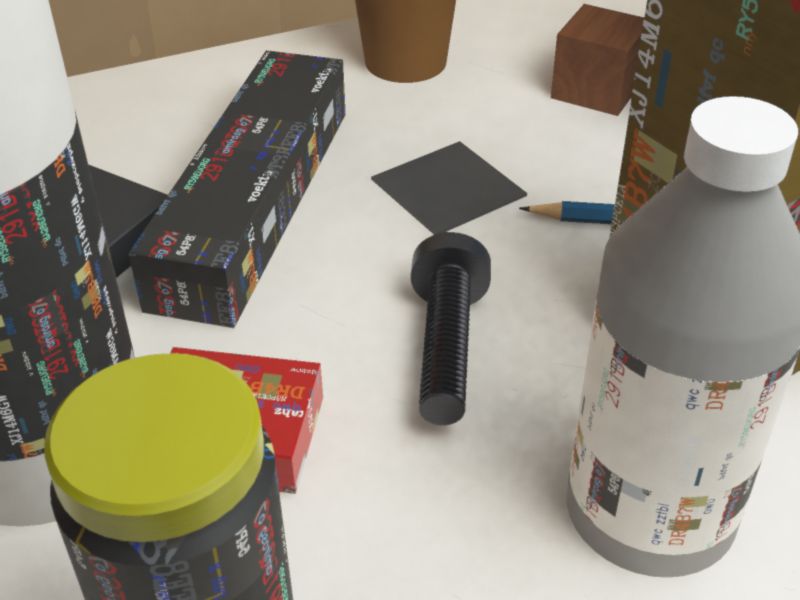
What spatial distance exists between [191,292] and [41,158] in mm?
168

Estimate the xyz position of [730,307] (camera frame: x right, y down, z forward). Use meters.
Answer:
(0.099, 0.002, 0.323)

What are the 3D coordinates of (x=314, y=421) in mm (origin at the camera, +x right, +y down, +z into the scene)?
(-37, 52, 463)

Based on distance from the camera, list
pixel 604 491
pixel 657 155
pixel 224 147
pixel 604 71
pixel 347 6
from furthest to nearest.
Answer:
pixel 347 6 > pixel 604 71 > pixel 224 147 > pixel 657 155 > pixel 604 491

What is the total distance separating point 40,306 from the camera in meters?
0.366

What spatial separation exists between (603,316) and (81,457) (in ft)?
0.563

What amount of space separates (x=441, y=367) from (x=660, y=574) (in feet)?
0.392

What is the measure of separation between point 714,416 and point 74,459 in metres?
0.198

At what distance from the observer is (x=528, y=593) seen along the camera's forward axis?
405 mm

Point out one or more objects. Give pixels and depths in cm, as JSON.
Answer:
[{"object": "box", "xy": [239, 191], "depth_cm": 52.8}, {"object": "bolt", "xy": [449, 293], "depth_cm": 48.9}]

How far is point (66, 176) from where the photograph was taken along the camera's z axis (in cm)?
35.5

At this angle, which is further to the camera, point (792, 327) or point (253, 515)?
point (792, 327)

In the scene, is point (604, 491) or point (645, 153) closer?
point (604, 491)

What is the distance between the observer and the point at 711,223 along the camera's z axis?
320 millimetres

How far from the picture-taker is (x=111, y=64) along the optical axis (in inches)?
36.21

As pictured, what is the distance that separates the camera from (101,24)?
35.21 inches

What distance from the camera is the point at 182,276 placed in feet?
1.628

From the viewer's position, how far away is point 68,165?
355 mm
